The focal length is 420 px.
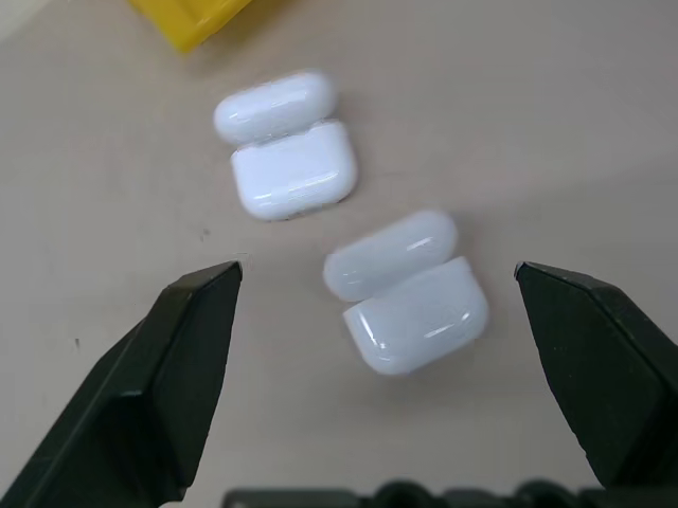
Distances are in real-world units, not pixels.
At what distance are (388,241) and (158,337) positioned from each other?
0.09 meters

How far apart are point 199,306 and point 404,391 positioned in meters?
0.08

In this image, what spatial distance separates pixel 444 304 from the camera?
0.13m

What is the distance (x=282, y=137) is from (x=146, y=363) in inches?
4.18

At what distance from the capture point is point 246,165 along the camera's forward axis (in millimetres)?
148

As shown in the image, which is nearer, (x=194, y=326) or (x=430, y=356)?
(x=194, y=326)

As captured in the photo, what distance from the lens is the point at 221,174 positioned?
0.16 meters

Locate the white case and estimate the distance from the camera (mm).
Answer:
(414, 314), 129 mm

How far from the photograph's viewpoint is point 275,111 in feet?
0.48

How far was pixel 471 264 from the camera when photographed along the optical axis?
148 mm

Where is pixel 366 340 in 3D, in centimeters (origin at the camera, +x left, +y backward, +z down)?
(-0.8, -12.9, 2.6)

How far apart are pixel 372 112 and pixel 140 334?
0.424 ft

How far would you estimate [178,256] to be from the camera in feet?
0.52

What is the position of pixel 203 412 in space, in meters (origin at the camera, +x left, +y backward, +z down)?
(0.024, -0.073, 0.028)

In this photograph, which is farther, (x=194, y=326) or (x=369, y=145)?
(x=369, y=145)

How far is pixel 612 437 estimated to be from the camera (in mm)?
68

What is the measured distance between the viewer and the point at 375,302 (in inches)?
5.14
